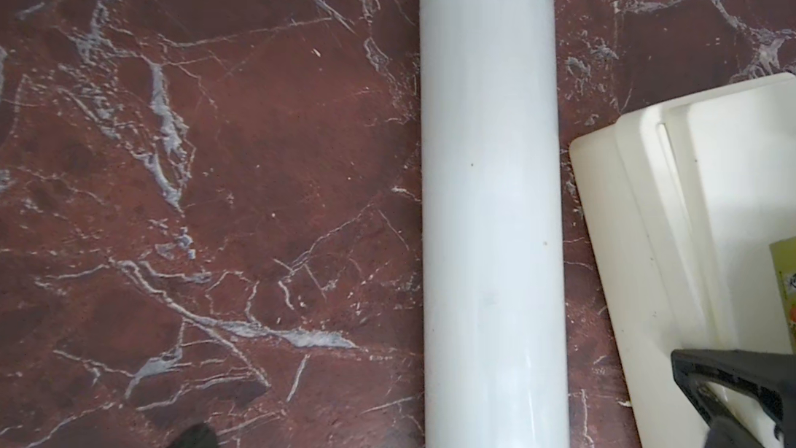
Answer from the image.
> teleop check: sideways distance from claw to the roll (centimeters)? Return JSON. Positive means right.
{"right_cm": 1.4}
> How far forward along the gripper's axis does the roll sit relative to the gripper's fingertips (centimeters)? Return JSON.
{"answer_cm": 10.6}
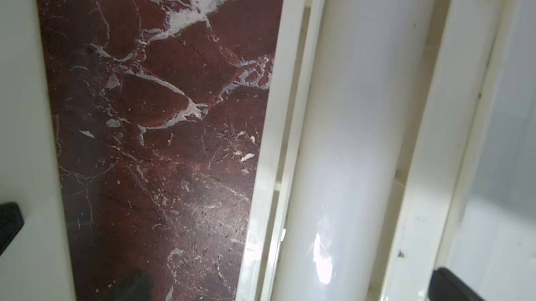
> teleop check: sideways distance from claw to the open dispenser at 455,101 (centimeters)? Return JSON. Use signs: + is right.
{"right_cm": 7.2}
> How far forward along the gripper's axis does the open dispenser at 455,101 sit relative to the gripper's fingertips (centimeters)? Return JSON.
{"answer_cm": 5.3}
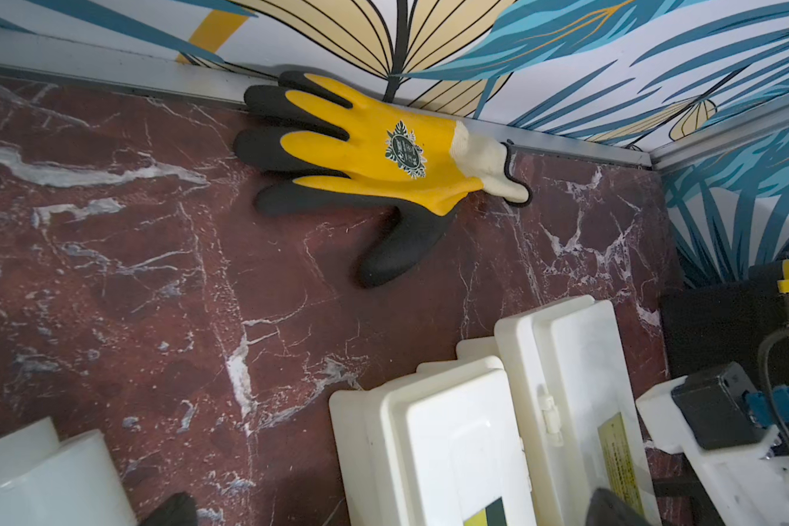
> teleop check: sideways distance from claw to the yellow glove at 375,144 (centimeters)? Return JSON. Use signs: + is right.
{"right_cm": -1.0}
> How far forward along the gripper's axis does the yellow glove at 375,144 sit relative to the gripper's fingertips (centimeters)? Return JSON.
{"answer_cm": 23.9}
